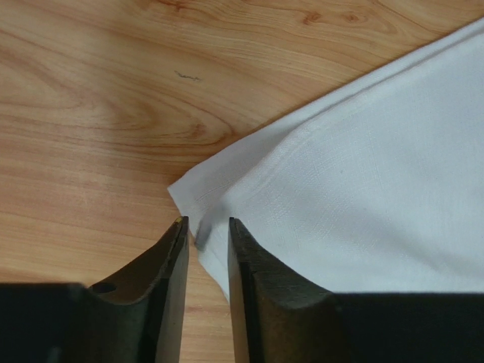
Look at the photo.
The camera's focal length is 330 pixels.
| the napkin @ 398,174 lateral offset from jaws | 11.9 centimetres to the right |
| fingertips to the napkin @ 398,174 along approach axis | 5.6 centimetres |
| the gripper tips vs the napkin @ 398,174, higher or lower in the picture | lower |
